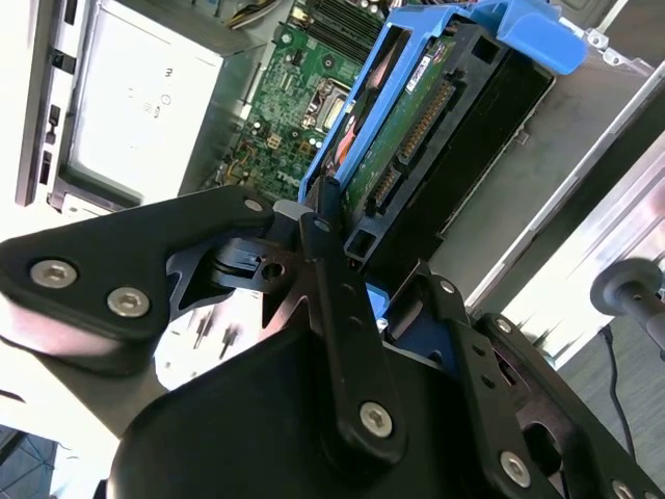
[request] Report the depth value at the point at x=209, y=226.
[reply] 9.5 cm
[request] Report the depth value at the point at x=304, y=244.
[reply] 10.6 cm
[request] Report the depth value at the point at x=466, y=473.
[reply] 6.9 cm
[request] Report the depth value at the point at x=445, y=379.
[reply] 8.9 cm
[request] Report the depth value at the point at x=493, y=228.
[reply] 35.4 cm
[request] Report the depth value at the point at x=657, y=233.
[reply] 46.8 cm
